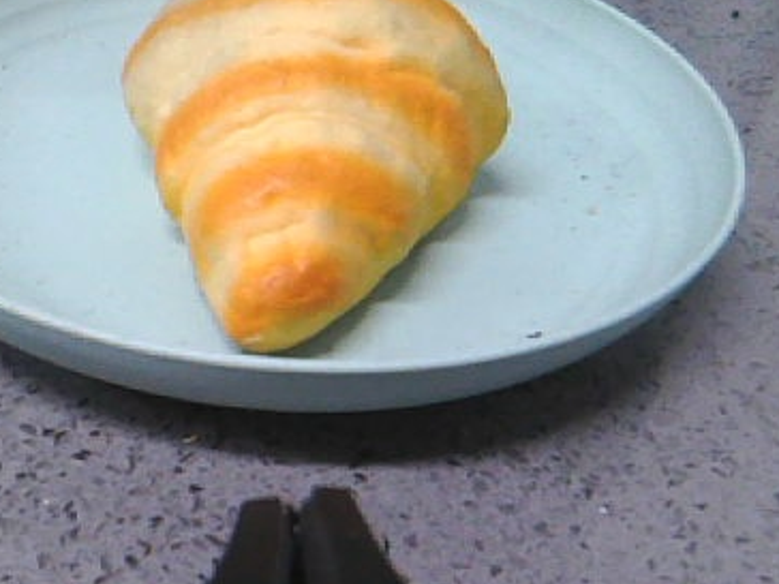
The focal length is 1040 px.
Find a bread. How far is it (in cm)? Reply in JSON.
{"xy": [313, 120], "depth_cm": 20.4}
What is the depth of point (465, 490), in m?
0.184
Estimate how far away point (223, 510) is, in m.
0.176
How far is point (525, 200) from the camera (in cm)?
25.4
